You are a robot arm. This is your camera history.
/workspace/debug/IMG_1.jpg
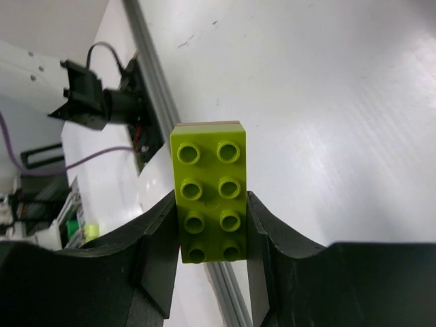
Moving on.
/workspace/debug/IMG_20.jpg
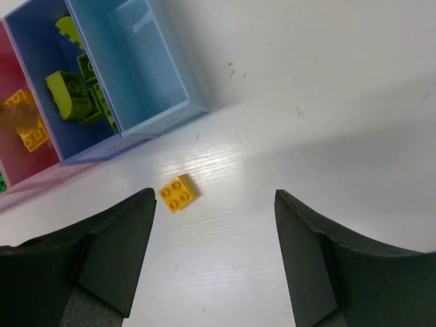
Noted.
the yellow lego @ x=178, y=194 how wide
Something like 3.7 cm.
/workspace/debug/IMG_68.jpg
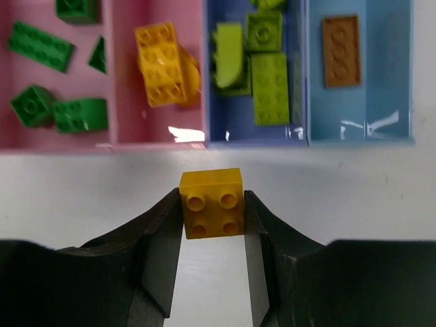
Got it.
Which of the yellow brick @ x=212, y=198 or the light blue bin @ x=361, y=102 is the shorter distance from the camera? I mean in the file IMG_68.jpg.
The closer one is the yellow brick.
